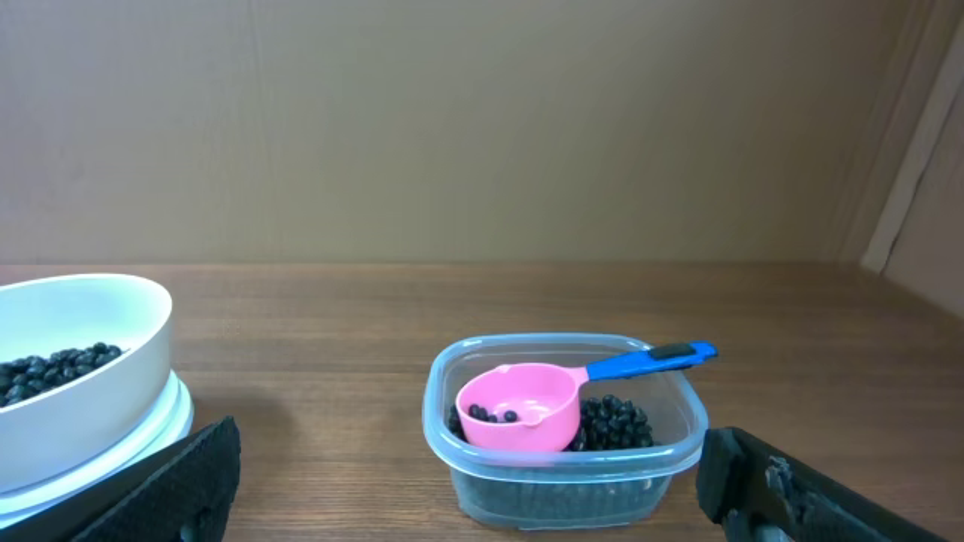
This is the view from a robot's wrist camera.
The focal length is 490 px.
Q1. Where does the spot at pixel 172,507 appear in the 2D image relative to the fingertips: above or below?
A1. Below

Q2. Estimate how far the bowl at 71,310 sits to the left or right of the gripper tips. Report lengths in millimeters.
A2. Left 298 mm

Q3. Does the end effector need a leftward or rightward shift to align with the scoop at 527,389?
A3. Right

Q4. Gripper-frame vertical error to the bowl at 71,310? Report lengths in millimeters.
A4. Down 103 mm

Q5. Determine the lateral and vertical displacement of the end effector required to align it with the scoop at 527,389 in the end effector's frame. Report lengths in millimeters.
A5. Right 31 mm, down 127 mm

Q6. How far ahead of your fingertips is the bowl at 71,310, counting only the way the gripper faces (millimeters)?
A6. 235 mm

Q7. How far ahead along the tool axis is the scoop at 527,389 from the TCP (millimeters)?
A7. 180 mm

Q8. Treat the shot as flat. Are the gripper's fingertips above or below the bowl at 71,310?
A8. Below

